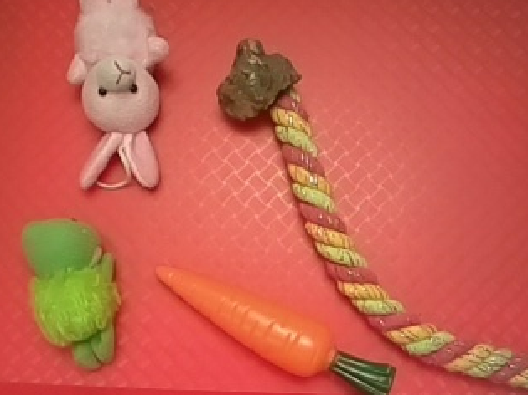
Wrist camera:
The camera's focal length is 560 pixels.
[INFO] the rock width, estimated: 4.0 cm
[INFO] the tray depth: 31.5 cm
